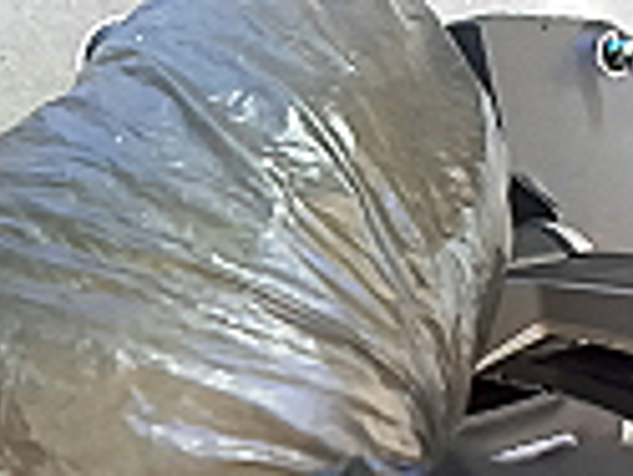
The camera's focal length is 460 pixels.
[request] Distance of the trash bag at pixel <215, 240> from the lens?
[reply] 14.0 centimeters
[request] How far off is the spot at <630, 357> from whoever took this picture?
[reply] 27.4 centimeters
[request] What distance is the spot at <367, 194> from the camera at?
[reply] 13.7 centimeters
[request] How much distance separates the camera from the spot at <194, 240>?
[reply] 13.9 centimeters
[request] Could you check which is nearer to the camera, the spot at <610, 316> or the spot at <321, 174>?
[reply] The spot at <321, 174>
